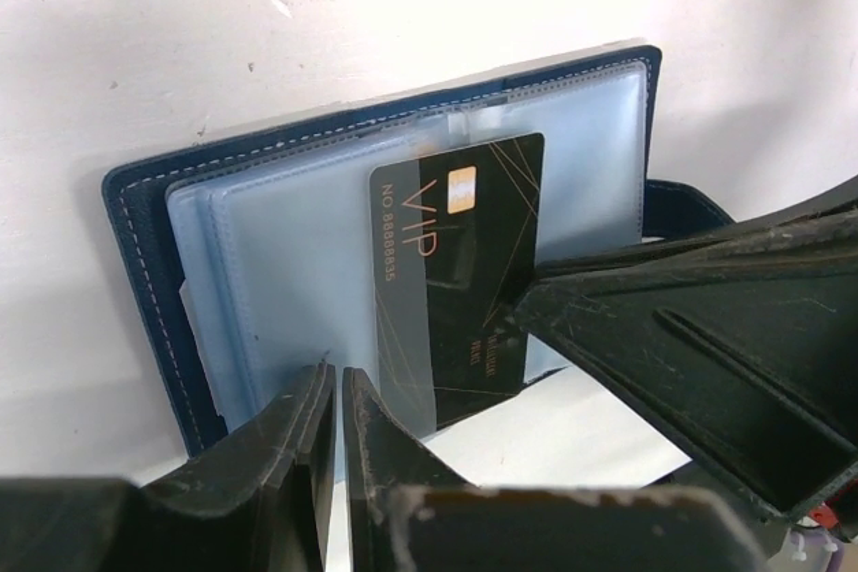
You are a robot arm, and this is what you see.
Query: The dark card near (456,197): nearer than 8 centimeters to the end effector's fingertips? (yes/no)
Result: Yes.
